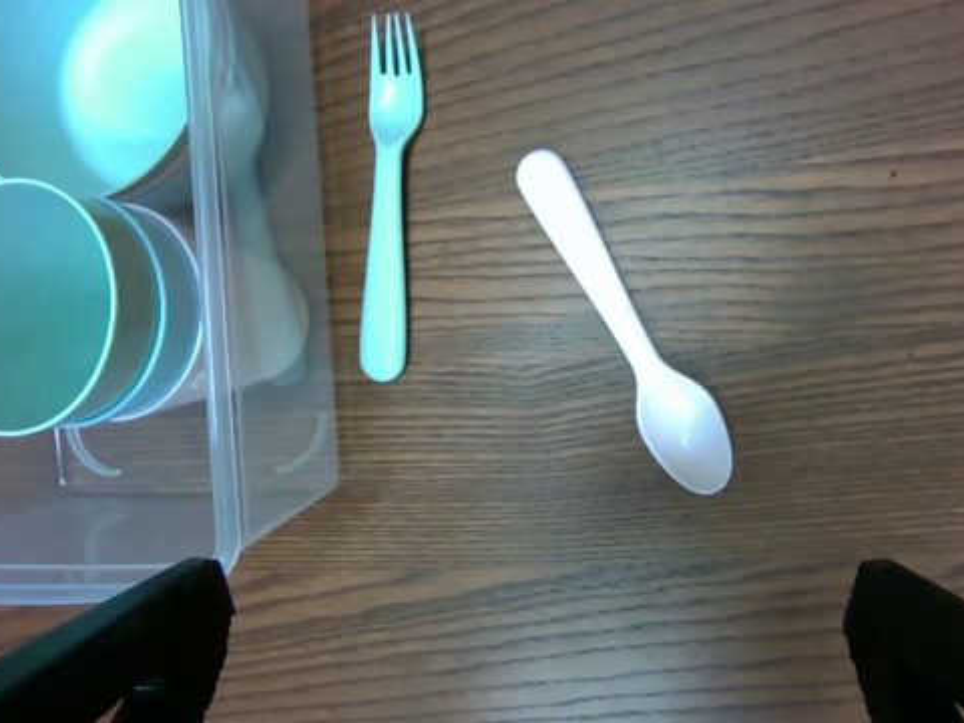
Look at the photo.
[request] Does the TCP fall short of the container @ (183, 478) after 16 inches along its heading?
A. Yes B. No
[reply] B
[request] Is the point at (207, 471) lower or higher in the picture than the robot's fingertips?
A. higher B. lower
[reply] A
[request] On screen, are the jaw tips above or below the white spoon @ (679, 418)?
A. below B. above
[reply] A
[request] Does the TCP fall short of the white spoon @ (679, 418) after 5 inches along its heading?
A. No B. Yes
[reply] B
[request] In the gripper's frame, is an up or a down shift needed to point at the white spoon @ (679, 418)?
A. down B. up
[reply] A
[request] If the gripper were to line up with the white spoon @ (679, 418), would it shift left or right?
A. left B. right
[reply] B
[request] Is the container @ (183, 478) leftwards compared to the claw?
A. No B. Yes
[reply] B
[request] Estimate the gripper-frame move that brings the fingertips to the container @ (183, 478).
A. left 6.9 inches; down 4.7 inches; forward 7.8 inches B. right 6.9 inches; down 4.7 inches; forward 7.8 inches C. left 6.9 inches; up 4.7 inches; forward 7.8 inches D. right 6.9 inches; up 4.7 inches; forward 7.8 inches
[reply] A
